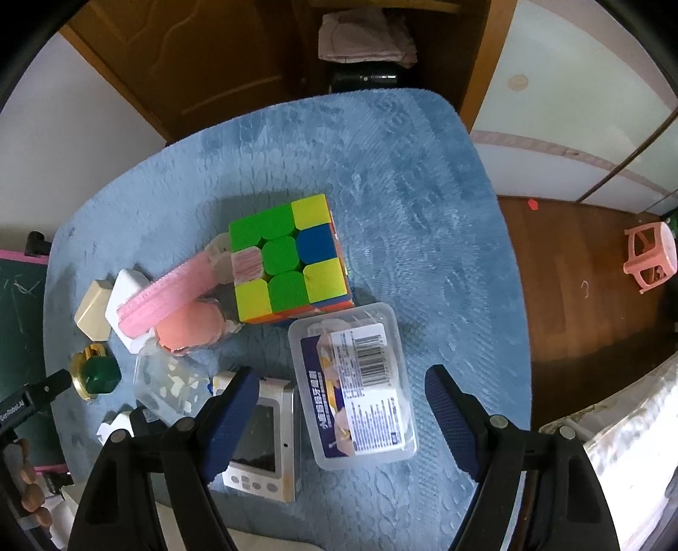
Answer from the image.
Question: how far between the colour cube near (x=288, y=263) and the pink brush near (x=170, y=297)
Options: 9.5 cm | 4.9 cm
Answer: 9.5 cm

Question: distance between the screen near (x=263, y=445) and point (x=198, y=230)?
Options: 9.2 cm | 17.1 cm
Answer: 17.1 cm

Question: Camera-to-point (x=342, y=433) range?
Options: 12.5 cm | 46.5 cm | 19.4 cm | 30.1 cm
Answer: 12.5 cm

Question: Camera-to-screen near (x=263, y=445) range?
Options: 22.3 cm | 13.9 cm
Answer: 13.9 cm

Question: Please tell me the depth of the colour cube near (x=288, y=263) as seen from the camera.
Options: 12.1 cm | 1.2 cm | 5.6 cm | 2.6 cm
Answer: 12.1 cm

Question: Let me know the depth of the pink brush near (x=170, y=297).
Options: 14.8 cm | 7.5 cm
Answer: 14.8 cm

